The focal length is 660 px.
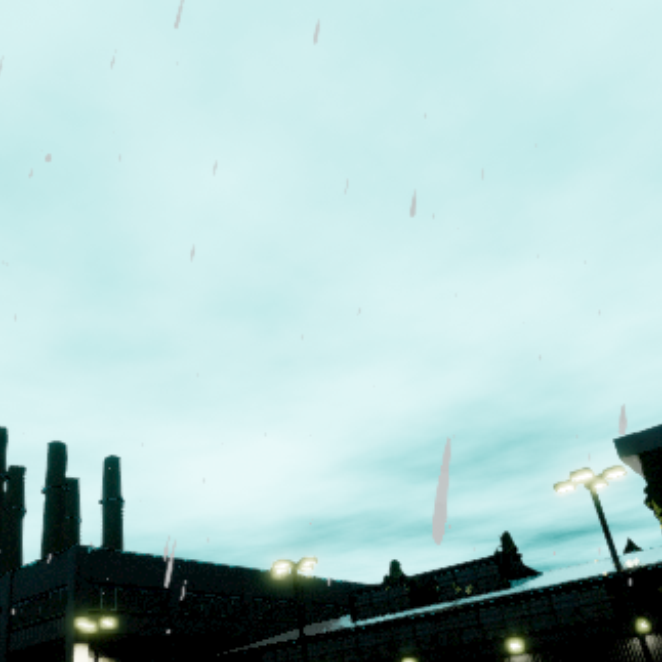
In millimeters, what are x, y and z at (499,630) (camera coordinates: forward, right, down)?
(33037, 8596, 15858)

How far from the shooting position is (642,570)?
99.9ft

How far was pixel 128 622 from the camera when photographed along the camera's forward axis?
41.1m

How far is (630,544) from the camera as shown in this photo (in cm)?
6973

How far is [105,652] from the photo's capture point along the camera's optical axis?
127 feet

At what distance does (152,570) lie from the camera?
44.7 m

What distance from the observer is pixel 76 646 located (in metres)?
37.2

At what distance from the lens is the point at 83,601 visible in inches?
1532

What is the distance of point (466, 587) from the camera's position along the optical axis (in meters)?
37.9

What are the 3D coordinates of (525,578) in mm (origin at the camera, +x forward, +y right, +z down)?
(38748, 11525, 15313)

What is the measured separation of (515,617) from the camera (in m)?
32.8
